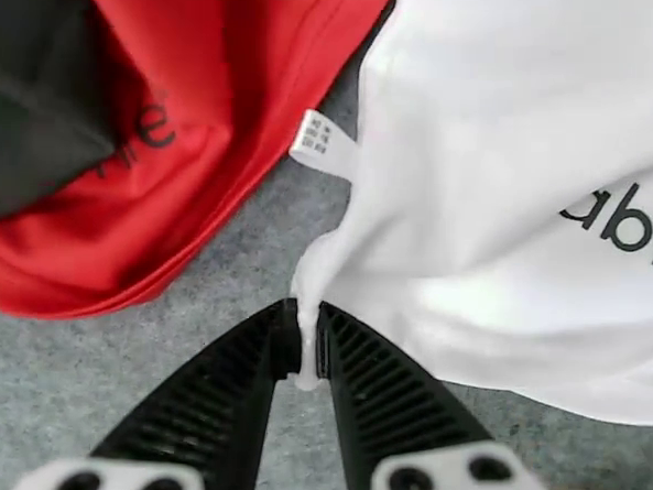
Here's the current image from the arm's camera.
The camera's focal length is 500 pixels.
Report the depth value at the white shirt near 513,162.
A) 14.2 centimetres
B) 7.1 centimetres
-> A) 14.2 centimetres
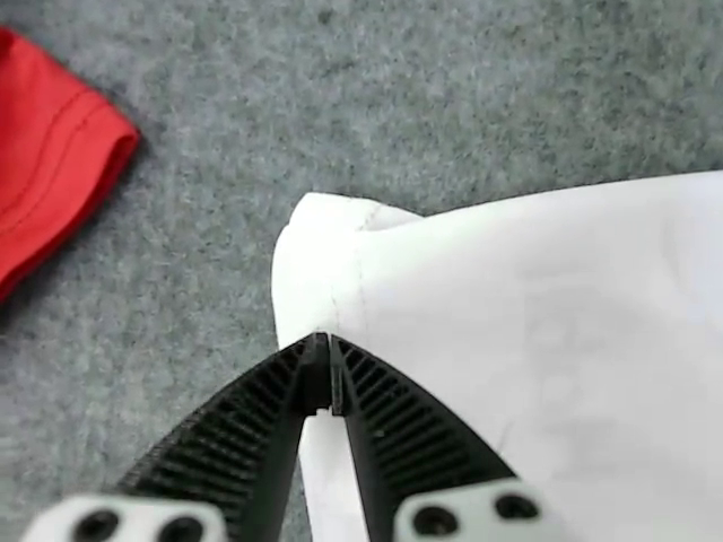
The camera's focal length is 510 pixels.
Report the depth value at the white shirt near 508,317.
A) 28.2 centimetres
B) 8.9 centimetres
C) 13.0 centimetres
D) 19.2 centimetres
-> C) 13.0 centimetres
